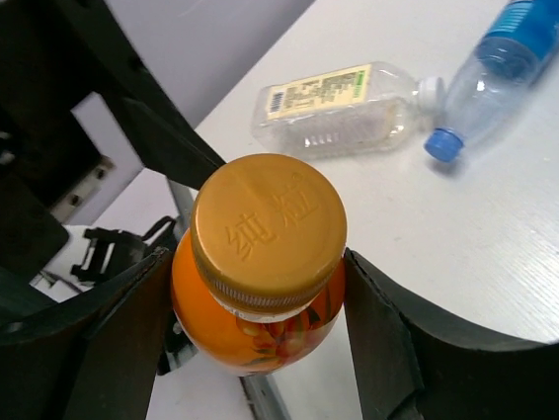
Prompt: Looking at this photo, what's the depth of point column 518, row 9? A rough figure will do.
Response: 37 centimetres

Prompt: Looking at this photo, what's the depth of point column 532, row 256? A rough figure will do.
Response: 33 centimetres

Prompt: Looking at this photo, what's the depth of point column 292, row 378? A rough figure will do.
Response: 41 centimetres

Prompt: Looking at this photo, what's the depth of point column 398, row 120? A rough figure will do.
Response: 43 centimetres

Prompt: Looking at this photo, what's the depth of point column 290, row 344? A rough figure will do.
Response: 12 centimetres

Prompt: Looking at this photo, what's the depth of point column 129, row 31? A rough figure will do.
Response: 62 centimetres

